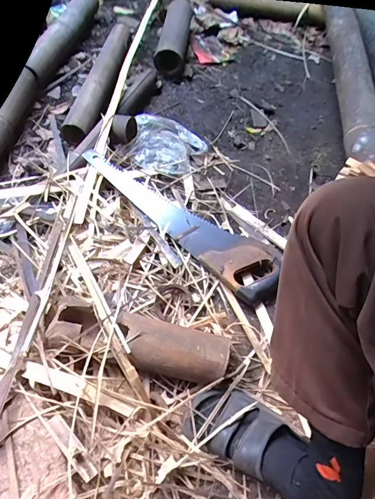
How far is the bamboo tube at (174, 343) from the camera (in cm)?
58.7
